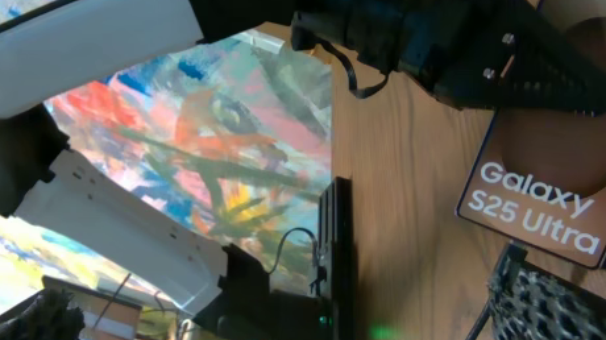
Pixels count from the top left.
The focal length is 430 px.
Query: How far should the end effector advance along its axis to be level with the phone located at (565, 166)? Use inches. Return JSON.
Result: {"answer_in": 5.8}
Query: Where is the phone located at (565, 166) left-right relative to the gripper fingers, and how far? Use inches. Return JSON. Count right as positive.
Result: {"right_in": 6.7}
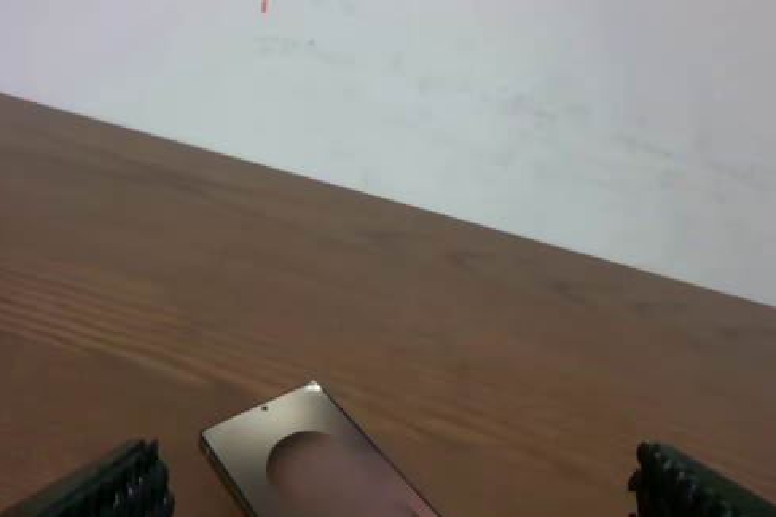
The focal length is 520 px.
Query: How far should the end effector advance along its axis to be level with the phone? Use inches. Return JSON.
Result: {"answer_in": 4.2}
Query: Where is the phone left-right relative to the gripper fingers, and how far? Use inches. Return JSON. Positive means right.
Result: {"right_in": -1.3}
